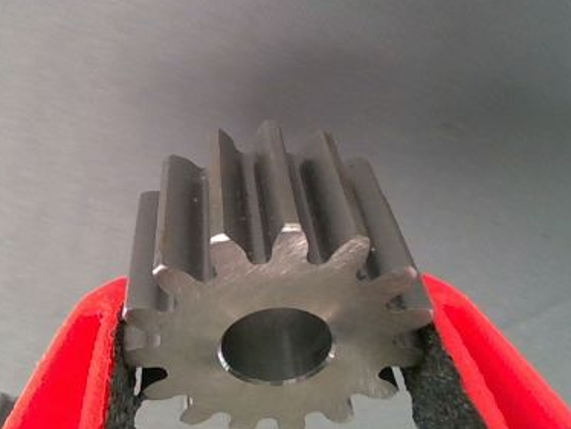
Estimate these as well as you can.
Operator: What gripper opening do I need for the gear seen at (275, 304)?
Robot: 3.9 cm
